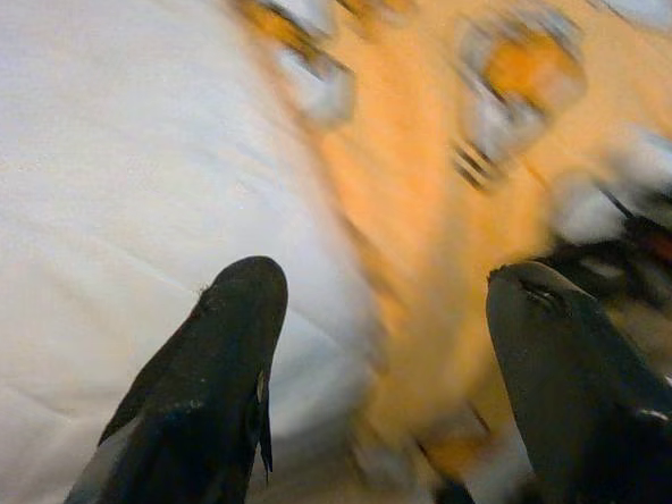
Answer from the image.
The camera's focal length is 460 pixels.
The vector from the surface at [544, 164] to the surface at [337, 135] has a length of 182 mm.
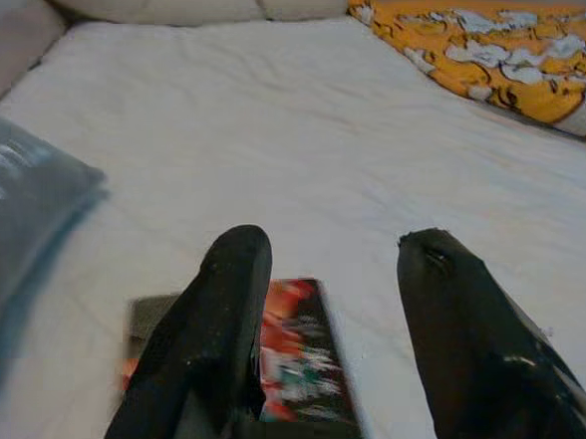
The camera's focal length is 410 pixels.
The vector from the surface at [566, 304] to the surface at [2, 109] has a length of 748 mm.
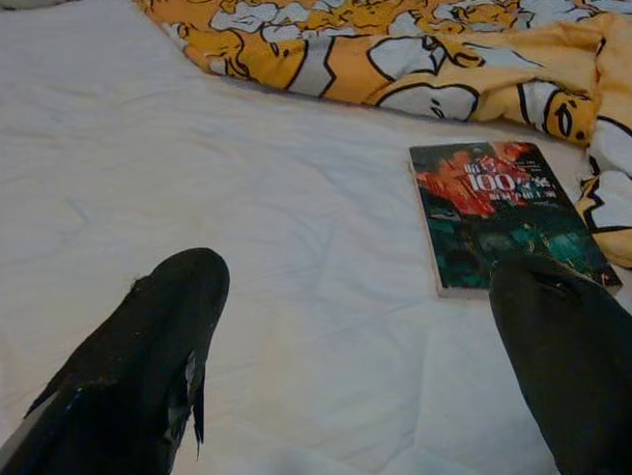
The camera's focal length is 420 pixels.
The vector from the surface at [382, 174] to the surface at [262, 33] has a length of 442 mm.
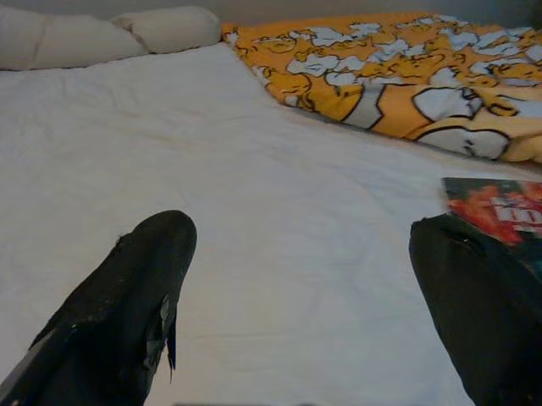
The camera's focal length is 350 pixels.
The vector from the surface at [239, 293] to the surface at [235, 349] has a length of 59 mm.
